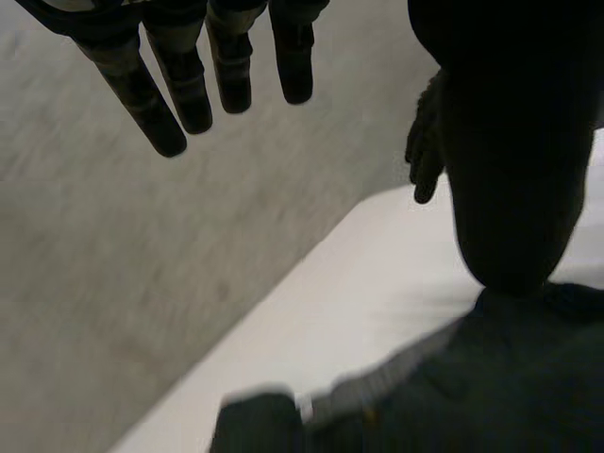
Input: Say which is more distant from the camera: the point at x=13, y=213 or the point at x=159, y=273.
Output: the point at x=159, y=273
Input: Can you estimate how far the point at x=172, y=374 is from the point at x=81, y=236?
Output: roughly 26.4cm
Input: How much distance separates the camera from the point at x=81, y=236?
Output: roughly 55.1cm
